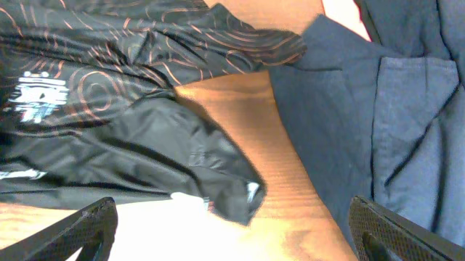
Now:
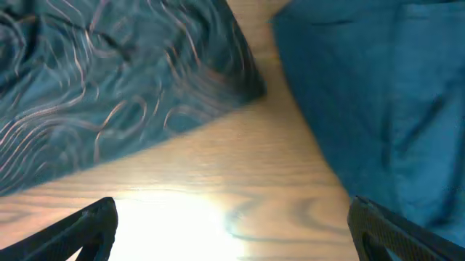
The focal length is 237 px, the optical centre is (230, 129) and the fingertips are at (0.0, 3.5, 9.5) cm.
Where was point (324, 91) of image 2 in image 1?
[315, 129]
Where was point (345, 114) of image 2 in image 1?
[335, 151]
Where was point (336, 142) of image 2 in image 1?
[327, 177]
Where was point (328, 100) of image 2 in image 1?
[320, 137]
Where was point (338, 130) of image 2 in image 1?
[329, 166]
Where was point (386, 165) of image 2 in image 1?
[374, 200]
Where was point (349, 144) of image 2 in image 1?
[339, 179]
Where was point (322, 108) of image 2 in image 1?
[314, 145]
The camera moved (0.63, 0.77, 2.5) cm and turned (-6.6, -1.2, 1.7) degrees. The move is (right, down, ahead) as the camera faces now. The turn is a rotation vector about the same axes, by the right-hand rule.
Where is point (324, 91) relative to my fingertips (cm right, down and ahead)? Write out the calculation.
In image 1: (315, 129)
Lens distortion: small
Corrected for the turn = (315, 129) rotated by (6.6, 1.2, -1.7) degrees = (321, 99)
Disparity in y = 99 − 91 = 8 px, too small to triangulate
Estimated depth ≈ 31.1 cm
Right of the camera = (x − centre x) × depth ÷ focal length = (324 − 230) × 31.1 ÷ 237 = 12.3 cm
Down from the camera = (y − centre y) × depth ÷ focal length = (91 − 129) × 31.1 ÷ 237 = -5.0 cm
Offset = (right, down, depth) − fingertips = (12.3, -5.0, 31.1) − (0.0, 3.5, 9.5) = (12.3, -8.5, 21.6) cm
Would the fingertips close on that exact spot? no
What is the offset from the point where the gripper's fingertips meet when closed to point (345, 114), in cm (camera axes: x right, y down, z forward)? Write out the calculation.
In image 1: (335, 151)
Lens distortion: small
Corrected for the turn = (335, 151) rotated by (6.6, 1.2, -1.7) degrees = (341, 121)
Disparity in y = 121 − 114 = 7 px, too small to triangulate
Estimated depth ≈ 30.6 cm
Right of the camera ≈ 15.0 cm
Down from the camera ≈ -1.9 cm
Offset = (right, down, depth) − fingertips = (15.0, -1.9, 30.6) − (0.0, 3.5, 9.5) = (15.0, -5.4, 21.1) cm
Would the fingertips close on that exact spot? no
